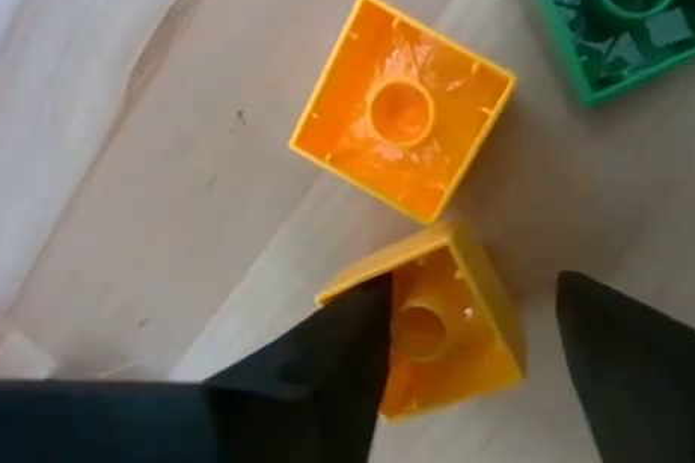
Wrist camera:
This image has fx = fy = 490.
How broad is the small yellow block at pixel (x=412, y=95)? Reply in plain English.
Best guess: 1.2 inches.
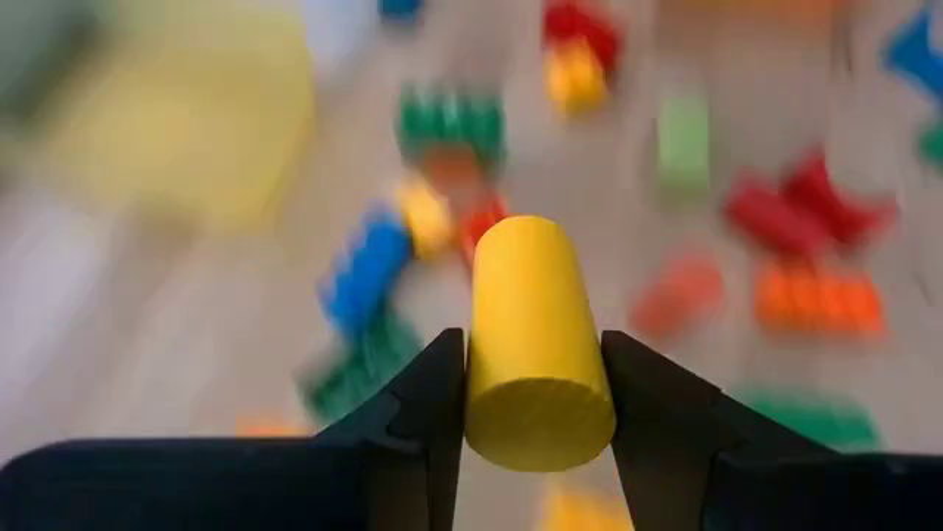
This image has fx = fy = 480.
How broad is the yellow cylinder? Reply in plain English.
Best guess: 1.0 inches.
